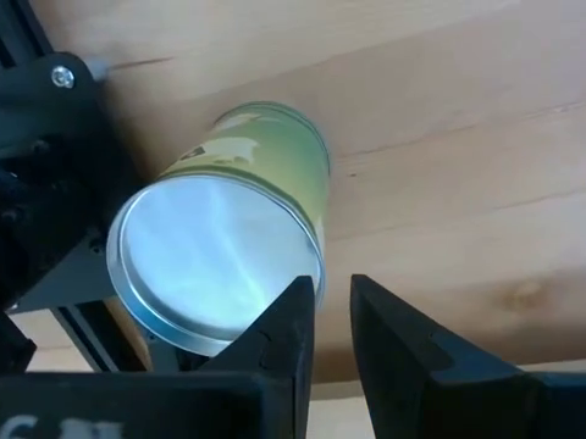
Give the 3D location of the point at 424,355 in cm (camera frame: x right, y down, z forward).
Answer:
(2.1, 2.2, 6.3)

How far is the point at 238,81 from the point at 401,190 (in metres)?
0.100

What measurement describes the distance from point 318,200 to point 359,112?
0.242ft

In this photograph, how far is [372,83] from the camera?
185 millimetres

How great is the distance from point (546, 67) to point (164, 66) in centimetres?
17.5

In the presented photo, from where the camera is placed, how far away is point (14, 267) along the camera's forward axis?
156 mm

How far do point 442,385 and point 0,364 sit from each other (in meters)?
0.157

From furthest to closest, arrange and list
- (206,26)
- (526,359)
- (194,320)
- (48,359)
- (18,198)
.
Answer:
(48,359) → (526,359) → (206,26) → (18,198) → (194,320)

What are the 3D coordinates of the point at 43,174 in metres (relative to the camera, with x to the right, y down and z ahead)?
(-0.114, -0.020, 0.178)

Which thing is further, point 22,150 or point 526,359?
point 526,359

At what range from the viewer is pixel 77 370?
295 mm

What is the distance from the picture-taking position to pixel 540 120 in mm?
185

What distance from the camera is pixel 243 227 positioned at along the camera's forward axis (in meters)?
0.118

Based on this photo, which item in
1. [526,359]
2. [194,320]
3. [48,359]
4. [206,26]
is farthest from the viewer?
[48,359]

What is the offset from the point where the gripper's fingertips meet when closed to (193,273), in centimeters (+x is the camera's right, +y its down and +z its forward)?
(-4.1, -0.3, 1.6)

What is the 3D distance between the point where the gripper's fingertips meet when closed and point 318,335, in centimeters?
16.9

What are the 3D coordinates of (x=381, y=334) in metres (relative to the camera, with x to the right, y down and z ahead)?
(0.017, 0.022, 0.075)

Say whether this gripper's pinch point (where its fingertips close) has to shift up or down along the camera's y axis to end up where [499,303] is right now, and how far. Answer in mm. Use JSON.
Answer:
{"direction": "down", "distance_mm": 31}

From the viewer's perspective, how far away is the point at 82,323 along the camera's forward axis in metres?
0.258

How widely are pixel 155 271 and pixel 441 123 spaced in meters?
0.147

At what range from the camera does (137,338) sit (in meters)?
0.268

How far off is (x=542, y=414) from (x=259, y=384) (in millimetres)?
26

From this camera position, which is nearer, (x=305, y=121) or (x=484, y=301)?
(x=305, y=121)

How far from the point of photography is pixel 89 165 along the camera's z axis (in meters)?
0.195

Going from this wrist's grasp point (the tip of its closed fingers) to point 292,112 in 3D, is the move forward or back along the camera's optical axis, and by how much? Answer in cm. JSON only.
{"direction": "forward", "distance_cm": 8.2}

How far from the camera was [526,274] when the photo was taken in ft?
0.746
